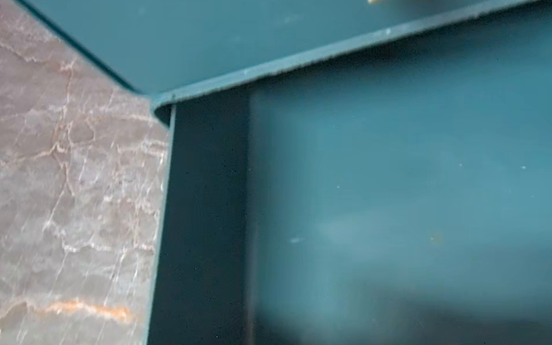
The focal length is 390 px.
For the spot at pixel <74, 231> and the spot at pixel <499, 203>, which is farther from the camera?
The spot at pixel <74, 231>.
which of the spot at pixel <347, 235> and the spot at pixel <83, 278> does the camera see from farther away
The spot at pixel <83, 278>.
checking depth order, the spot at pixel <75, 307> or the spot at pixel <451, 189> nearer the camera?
The spot at pixel <451, 189>.
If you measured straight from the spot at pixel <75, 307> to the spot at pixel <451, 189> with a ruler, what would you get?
20.5 centimeters.
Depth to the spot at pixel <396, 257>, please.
16.1 centimeters.
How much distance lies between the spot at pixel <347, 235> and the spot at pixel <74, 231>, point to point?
17.0 centimeters.
